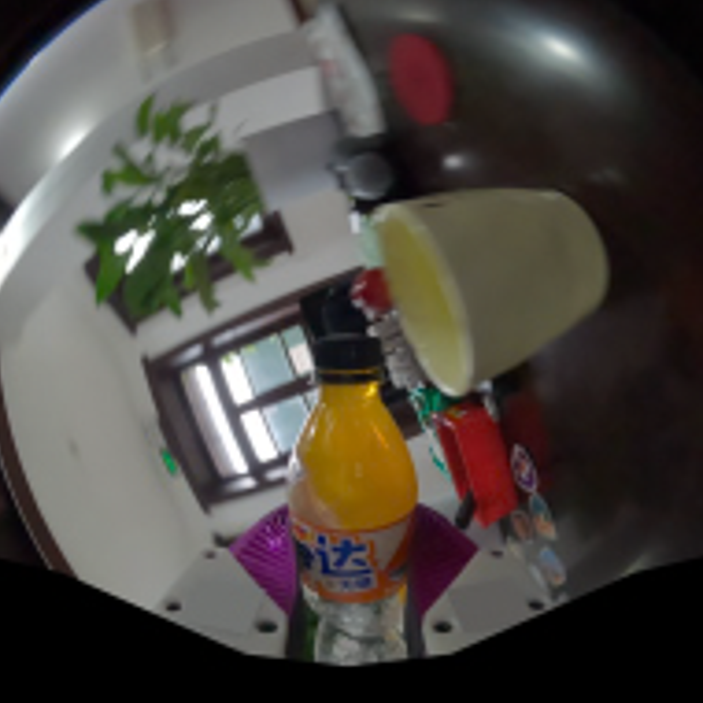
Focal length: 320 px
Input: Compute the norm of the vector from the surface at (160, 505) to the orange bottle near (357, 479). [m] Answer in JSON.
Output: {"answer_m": 3.86}
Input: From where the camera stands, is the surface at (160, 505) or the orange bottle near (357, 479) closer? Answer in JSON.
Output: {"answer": "orange bottle near (357, 479)"}
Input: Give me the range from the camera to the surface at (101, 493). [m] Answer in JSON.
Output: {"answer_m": 2.01}
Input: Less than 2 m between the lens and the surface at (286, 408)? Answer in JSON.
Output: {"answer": false}
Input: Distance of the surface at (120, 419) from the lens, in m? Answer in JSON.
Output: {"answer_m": 2.78}
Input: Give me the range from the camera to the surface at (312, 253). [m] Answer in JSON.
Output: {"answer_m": 3.40}
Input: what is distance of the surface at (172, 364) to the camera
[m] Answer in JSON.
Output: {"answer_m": 3.35}
